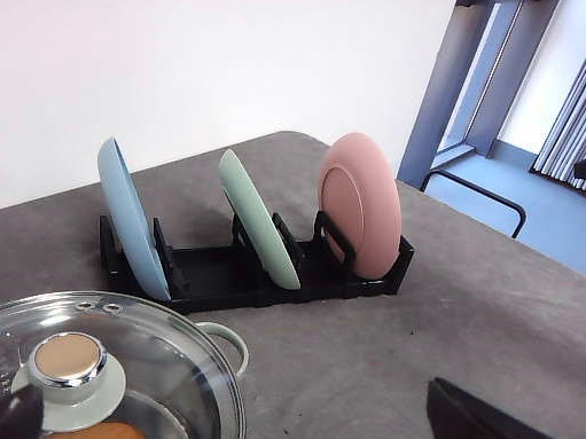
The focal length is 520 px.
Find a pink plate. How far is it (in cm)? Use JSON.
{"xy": [359, 196], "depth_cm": 65.1}
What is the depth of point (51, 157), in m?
0.816
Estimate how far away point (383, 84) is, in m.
1.459
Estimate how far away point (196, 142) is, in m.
1.032
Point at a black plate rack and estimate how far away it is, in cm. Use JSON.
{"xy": [224, 276], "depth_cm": 72.5}
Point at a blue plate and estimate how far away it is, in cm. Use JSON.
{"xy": [122, 198], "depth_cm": 54.0}
